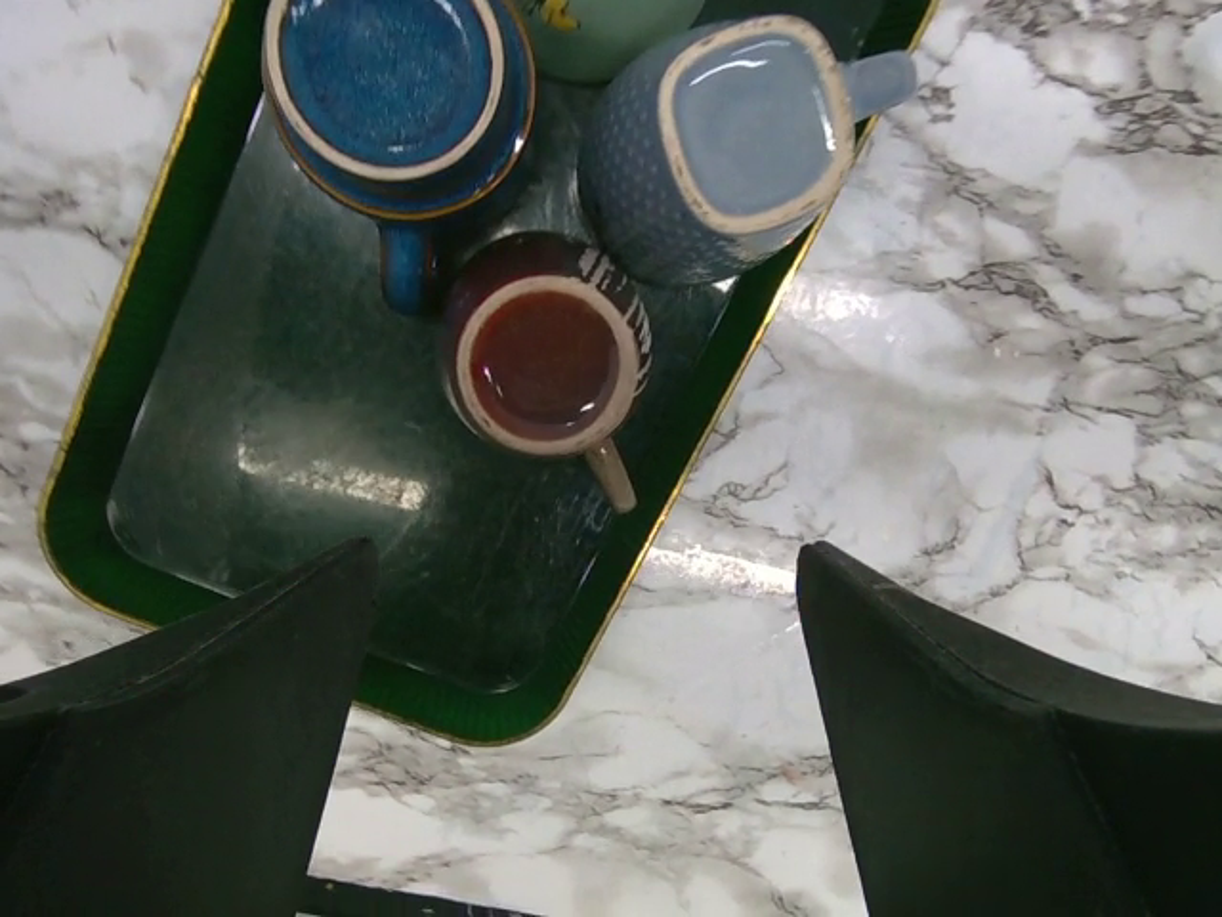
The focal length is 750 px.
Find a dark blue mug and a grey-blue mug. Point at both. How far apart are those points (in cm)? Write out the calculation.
Dark blue mug: at (401, 100), depth ≈ 16.1 cm
Grey-blue mug: at (718, 142), depth ≈ 16.3 cm
Offset across the image ≈ 6.9 cm
Depth offset = 16.3 - 16.1 = 0.2 cm
Total distance = √(offset across the image² + depth offset²) = √(6.9² + 0.2²) = 6.9 cm
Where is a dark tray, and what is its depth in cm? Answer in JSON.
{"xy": [260, 421], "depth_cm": 25.3}
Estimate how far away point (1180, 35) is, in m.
0.259
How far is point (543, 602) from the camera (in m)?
0.281
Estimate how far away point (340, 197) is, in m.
0.181
